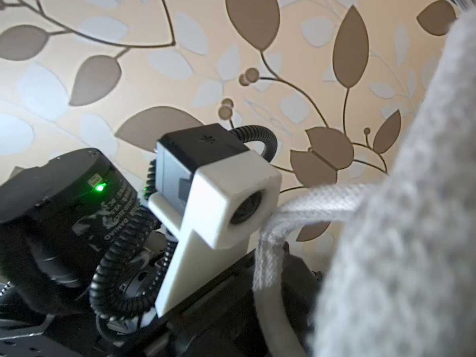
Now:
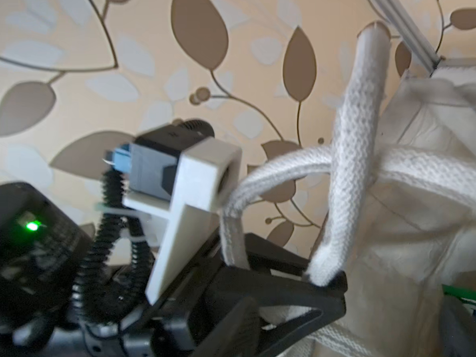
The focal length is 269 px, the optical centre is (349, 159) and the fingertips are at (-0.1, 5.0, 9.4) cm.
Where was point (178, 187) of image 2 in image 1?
[188, 209]
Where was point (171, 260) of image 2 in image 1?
[179, 283]
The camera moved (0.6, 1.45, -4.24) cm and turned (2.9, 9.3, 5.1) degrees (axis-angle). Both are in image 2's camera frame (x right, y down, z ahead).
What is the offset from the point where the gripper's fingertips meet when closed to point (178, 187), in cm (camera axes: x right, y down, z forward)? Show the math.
Same point in image 1: (188, 209)
Lens distortion: small
Without the rotation = (188, 209) rotated by (-2.9, -9.3, -5.1) degrees = (126, 249)
Parallax in y = 249 − 187 = 62 px
Pixels from centre = 249 − 159 = 90 px
Depth = (focal length × move down − pixels from centre × move ahead) ÷ parallax = (269 × 1.45 − 90 × (-4.24)) ÷ 62 = (390.05 − (-381.6)) ÷ 62 = 771.65 ÷ 62 = 12.4 cm
Right of the camera = (x − centre x) × depth ÷ focal length = (178 − 349) × 12.4 ÷ 269 = -7.9 cm
Down from the camera = (y − centre y) × depth ÷ focal length = (187 − 159) × 12.4 ÷ 269 = 1.3 cm
From the fingertips = (right, down, depth) − fingertips = (-7.9, 1.3, 12.4) − (-0.1, 5.0, 9.4) = (-7.8, -3.7, 3.0) cm
Would the fingertips close on that exact spot? no
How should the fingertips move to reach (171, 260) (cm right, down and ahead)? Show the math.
Same point in image 1: (179, 283)
Lens distortion: small
Without the rotation = (179, 283) rotated by (-2.9, -9.3, -5.1) degrees = (119, 337)
Parallax in y = 337 − 260 = 77 px
Pixels from centre = 337 − 159 = 178 px
Depth = (focal length × move down − pixels from centre × move ahead) ÷ parallax = (269 × 1.45 − 178 × (-4.24)) ÷ 77 = (390.05 − (-754.72)) ÷ 77 = 1144.77 ÷ 77 = 14.9 cm
Right of the camera ≈ -9.9 cm
Down from the camera ≈ 5.2 cm
From the fingertips = (right, down, depth) − fingertips = (-9.9, 5.2, 14.9) − (-0.1, 5.0, 9.4) = (-9.8, 0.2, 5.5) cm
Would the fingertips close on that exact spot? no
